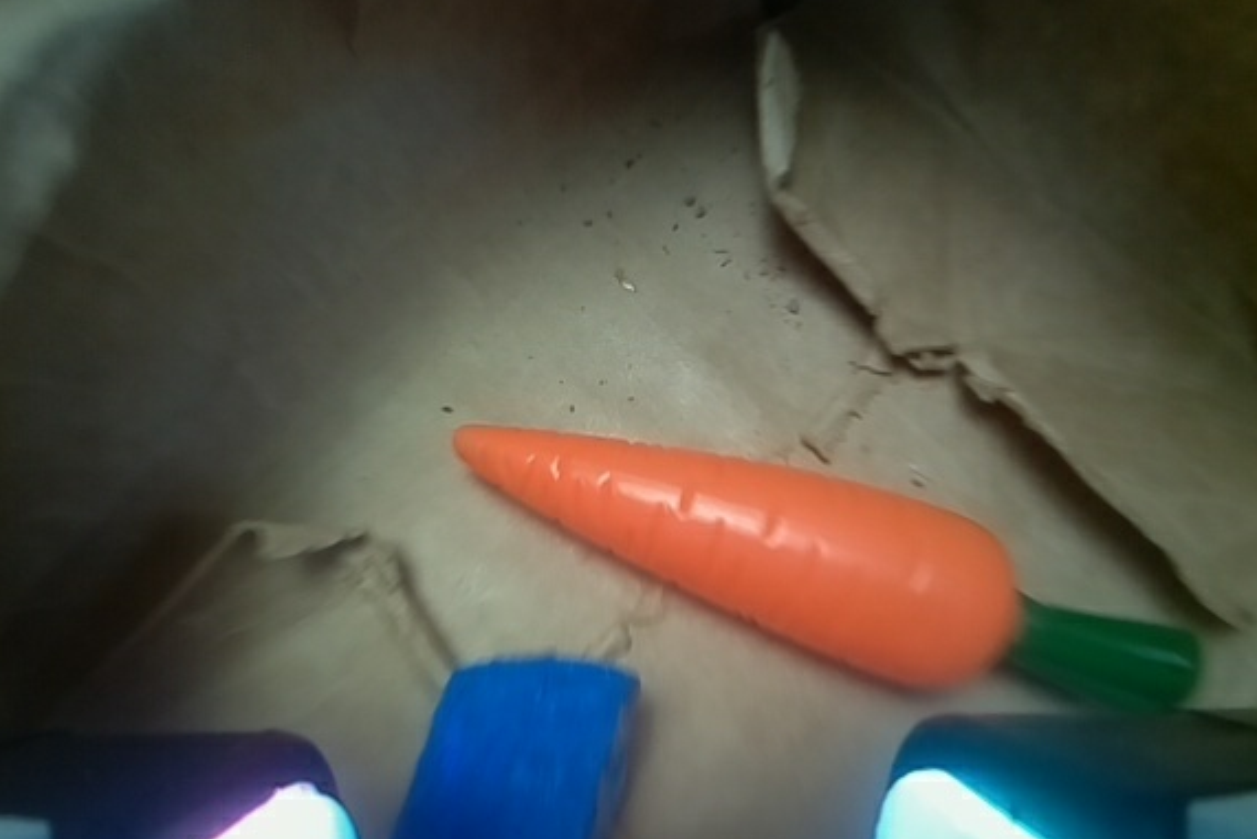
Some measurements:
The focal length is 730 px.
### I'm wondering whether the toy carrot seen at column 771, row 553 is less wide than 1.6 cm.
No

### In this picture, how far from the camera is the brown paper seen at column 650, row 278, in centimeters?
14.2 cm

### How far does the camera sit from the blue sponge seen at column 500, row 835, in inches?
3.7 in

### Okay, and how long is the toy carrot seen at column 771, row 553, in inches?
4.8 in

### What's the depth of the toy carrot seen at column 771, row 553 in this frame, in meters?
0.114 m

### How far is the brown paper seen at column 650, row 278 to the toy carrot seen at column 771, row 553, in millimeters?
62 mm

